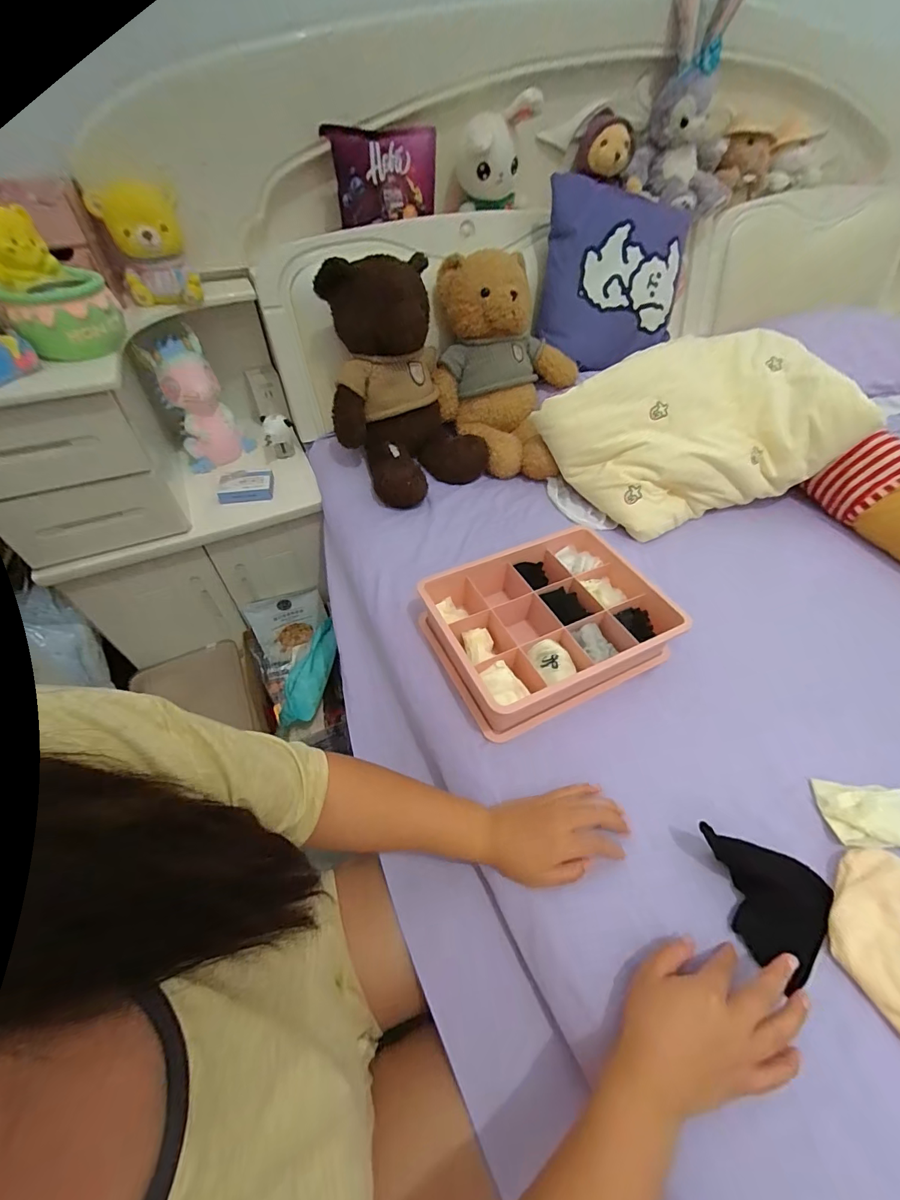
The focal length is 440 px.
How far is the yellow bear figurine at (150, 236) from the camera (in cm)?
71.8
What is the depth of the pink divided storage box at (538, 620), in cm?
59.9
